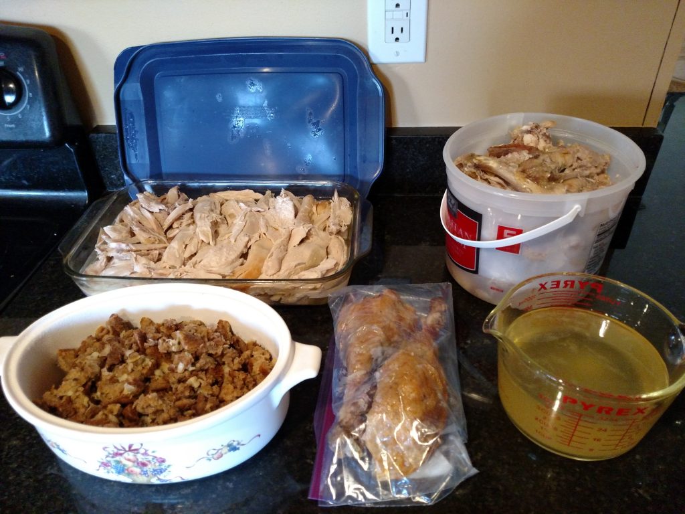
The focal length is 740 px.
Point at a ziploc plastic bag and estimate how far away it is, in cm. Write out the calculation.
Pixel: (390, 400)
Opposite edges: (383, 503), (398, 287)
Size in the image = √((398 − 383)² + (503 − 287)²) = 217 px
True size ≈ 19.9 cm
Distance = focal length × true size ÷ size in the image = 740 × 19.9 ÷ 217 = 67.9 cm
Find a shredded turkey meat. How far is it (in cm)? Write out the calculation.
Pixel: (225, 235)
Opposite edges: (97, 241), (348, 231)
Size in the image = √((348 − 97)² + (241 − 231)²) = 251 px
True size ≈ 28.8 cm
Distance = focal length × true size ÷ size in the image = 740 × 28.8 ÷ 251 = 84.9 cm
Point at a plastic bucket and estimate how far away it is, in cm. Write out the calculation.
Pixel: (530, 219)
Opposite edges: (446, 252), (643, 153)
Size in the image = √((643 − 446)² + (252 − 153)²) = 220 px
True size ≈ 22.8 cm
Distance = focal length × true size ÷ size in the image = 740 × 22.8 ÷ 220 = 76.7 cm
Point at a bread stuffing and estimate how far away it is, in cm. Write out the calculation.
Pixel: (153, 373)
Opposite edges: (36, 402), (270, 357)
Size in the image = √((270 − 36)² + (402 − 357)²) = 238 px
True size ≈ 22.1 cm
Distance = focal length × true size ÷ size in the image = 740 × 22.1 ÷ 238 = 68.7 cm
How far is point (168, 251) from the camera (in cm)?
83.1
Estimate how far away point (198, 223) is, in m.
0.858
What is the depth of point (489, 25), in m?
0.876
